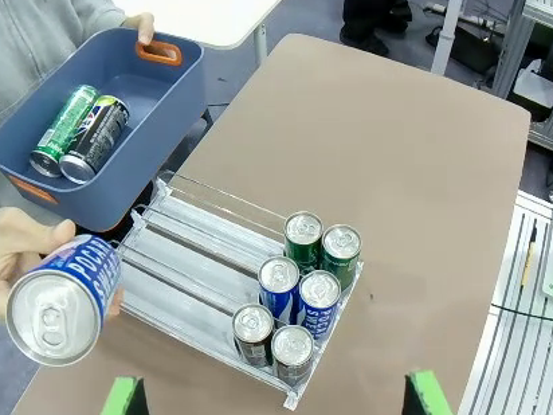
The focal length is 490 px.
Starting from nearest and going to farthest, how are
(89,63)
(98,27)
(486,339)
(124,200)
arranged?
(124,200) < (89,63) < (98,27) < (486,339)

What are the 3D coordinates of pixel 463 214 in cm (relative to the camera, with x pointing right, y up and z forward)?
(33.2, -0.9, 81.5)

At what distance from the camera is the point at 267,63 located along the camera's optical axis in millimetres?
1049

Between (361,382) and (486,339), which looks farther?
(486,339)

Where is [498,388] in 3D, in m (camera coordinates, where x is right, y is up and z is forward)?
(0.400, -0.321, 0.764)

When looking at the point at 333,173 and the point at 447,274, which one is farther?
the point at 333,173

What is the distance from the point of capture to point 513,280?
0.893m

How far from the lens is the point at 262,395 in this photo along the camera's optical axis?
2.123 ft

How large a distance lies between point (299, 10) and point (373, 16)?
65.2 centimetres

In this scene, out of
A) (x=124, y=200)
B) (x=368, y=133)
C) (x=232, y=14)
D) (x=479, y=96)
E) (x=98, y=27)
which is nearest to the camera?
(x=124, y=200)

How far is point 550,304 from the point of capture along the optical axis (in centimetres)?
85.9

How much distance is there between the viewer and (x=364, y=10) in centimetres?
224.6

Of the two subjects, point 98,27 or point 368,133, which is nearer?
point 98,27

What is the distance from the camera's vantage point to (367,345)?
2.249 feet

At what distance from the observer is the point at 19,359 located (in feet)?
5.082

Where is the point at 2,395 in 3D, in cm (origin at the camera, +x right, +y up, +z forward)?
(-99.8, -66.7, 146.2)

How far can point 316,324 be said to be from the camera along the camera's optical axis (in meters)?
0.610

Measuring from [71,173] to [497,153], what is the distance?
2.537 ft

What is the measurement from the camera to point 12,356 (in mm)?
1552

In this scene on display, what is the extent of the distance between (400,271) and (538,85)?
1711mm

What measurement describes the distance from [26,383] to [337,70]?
146.3cm

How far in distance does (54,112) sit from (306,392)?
0.523 m

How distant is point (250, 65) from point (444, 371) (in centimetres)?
210.1
